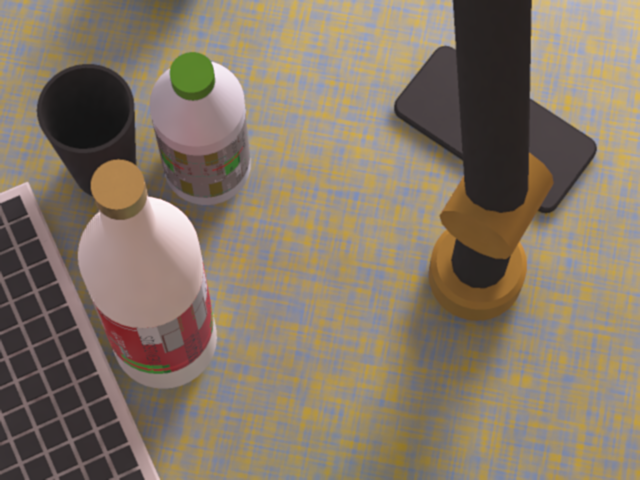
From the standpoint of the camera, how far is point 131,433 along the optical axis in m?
1.171

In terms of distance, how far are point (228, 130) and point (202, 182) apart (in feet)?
0.239

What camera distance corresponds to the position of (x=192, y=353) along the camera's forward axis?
1.144m

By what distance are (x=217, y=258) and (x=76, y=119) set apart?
14.6 centimetres

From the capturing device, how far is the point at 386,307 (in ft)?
3.994

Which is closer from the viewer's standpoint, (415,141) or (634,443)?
(634,443)

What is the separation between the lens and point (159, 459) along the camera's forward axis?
1.179 meters

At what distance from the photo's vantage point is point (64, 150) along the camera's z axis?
1.143 meters

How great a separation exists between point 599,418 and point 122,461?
34.2cm

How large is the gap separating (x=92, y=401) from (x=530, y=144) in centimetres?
38.0

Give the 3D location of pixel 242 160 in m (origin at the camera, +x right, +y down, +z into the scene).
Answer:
(-0.057, -0.058, 1.208)

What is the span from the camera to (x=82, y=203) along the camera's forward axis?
4.086 ft

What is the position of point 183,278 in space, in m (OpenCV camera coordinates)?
(-0.084, 0.024, 1.021)

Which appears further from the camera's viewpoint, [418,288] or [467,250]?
[418,288]

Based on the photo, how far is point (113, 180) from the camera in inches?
36.51

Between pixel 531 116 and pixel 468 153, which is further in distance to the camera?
pixel 531 116

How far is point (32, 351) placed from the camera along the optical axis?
1.191m
